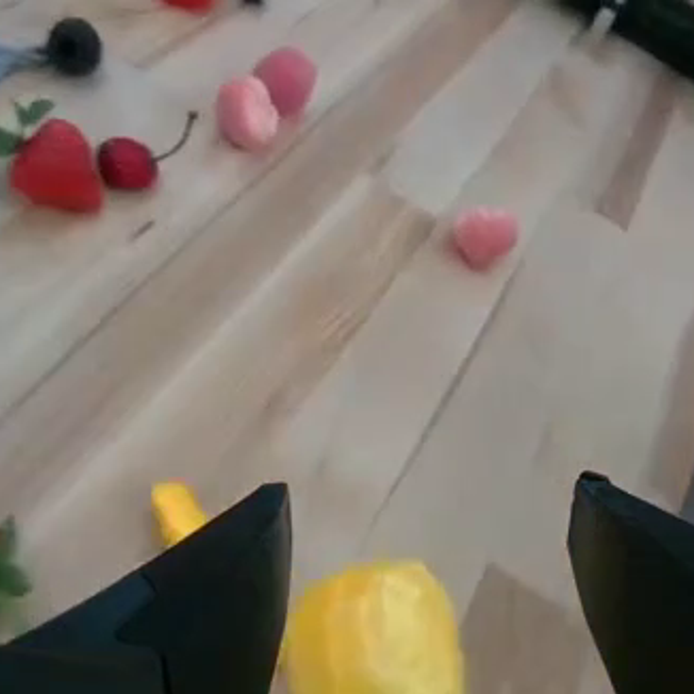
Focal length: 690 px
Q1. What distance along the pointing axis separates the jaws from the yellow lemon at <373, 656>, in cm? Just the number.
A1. 4.4

